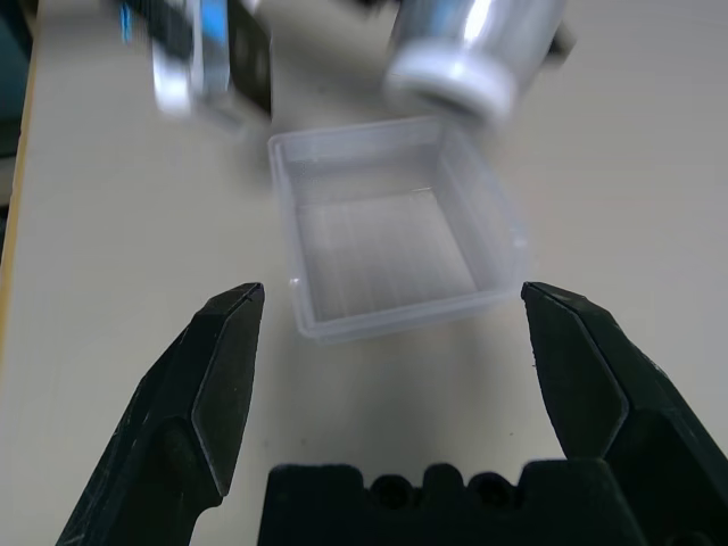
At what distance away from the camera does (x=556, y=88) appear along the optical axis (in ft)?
1.077

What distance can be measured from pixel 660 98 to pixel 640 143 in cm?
6.3

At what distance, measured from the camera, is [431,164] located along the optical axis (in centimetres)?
26.1

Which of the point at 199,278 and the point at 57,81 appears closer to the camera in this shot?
the point at 199,278

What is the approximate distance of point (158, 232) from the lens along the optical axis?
235 mm

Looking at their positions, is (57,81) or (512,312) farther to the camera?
(57,81)

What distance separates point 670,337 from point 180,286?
22.6cm

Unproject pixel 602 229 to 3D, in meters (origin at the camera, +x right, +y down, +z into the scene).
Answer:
(0.132, -0.023, 0.240)

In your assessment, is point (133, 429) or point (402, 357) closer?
point (133, 429)

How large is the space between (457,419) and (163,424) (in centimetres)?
13.0

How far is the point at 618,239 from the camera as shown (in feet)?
0.773

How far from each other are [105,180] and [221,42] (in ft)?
0.442

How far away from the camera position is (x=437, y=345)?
0.197 metres

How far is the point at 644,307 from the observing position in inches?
8.23

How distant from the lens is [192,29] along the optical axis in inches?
6.52

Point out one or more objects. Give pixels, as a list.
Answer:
- clear shallow tray [391, 233]

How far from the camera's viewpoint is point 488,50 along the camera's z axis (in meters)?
0.173

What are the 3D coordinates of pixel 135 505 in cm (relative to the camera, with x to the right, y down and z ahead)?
(-3.2, 3.4, 6.4)
